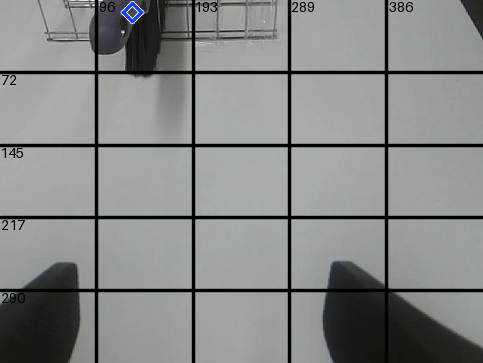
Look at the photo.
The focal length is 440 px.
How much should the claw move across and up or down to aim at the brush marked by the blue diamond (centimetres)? left 5.4, then up 7.0
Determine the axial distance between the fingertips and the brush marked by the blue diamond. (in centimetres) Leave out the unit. 31.6
